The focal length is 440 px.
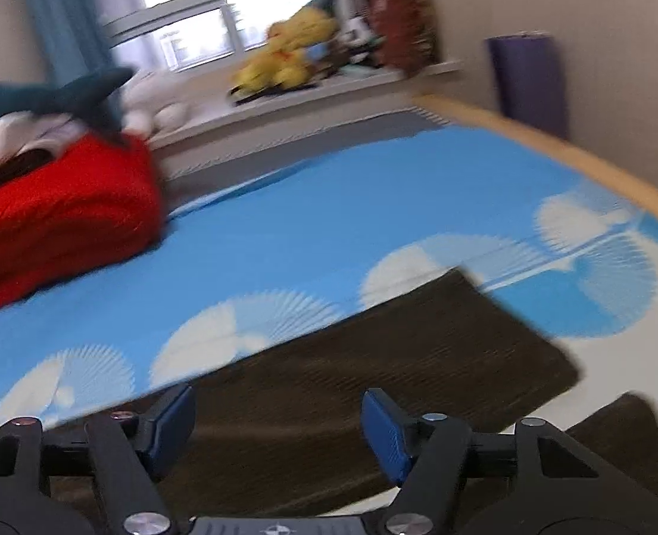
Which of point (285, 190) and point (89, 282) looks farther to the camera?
point (285, 190)

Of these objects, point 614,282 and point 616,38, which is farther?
point 616,38

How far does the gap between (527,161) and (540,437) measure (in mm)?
879

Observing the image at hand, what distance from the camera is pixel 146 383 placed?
564 mm

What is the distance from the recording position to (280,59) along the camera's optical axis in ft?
4.796

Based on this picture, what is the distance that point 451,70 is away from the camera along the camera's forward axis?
1364 millimetres

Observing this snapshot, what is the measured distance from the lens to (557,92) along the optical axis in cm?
114.0

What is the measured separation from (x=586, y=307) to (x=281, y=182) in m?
0.787

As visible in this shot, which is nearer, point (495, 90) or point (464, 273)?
point (464, 273)

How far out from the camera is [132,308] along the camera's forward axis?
746 mm

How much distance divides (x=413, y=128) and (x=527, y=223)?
0.629 m

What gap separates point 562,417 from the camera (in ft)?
1.245

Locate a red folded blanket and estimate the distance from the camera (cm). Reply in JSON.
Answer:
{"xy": [57, 224], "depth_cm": 82.2}

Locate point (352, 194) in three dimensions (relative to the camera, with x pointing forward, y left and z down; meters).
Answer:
(0.931, -0.050, -0.153)

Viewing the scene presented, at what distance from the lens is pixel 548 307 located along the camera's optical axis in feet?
1.684

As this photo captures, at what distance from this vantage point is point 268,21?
198.0 centimetres

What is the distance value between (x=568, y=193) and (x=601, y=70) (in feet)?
1.884

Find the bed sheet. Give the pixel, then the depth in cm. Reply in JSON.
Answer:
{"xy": [314, 230], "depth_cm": 83.4}

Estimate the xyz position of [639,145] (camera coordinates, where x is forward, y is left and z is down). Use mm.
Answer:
(937, -821, -328)
